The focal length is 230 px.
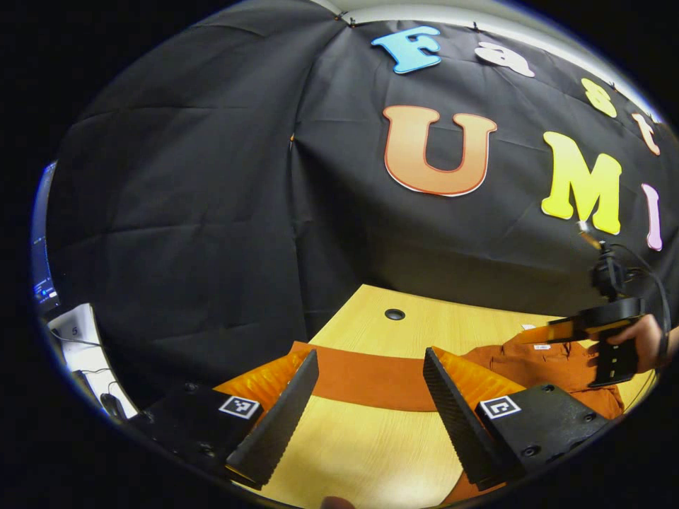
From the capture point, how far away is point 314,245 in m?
0.68

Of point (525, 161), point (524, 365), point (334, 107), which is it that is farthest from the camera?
point (334, 107)

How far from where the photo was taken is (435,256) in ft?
1.90

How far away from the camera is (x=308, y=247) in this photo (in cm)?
67.6

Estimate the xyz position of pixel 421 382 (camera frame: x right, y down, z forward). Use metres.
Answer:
(0.127, 0.245, 0.303)

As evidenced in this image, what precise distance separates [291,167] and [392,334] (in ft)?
1.86

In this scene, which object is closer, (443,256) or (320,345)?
(320,345)

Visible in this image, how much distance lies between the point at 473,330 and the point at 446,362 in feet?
1.54

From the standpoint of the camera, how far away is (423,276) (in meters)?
0.62

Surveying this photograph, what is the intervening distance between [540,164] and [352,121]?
1.809 ft

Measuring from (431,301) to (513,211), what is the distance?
0.38 meters

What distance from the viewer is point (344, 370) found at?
34.0 cm

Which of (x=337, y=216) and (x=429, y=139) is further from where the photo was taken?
(x=337, y=216)

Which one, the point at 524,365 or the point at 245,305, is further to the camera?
the point at 245,305

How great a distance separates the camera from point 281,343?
2.181 ft

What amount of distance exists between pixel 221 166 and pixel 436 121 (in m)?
0.58

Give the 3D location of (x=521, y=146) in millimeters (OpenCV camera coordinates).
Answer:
(476, -346, 397)

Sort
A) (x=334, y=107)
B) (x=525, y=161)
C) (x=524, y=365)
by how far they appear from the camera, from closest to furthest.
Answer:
1. (x=524, y=365)
2. (x=525, y=161)
3. (x=334, y=107)

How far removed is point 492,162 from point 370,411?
67.8 cm

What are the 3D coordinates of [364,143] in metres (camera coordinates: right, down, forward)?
(0.057, -0.349, 0.553)

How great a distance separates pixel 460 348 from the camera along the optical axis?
40.0 centimetres

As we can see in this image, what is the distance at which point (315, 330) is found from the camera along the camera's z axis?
733 millimetres

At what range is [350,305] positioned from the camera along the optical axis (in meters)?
0.58
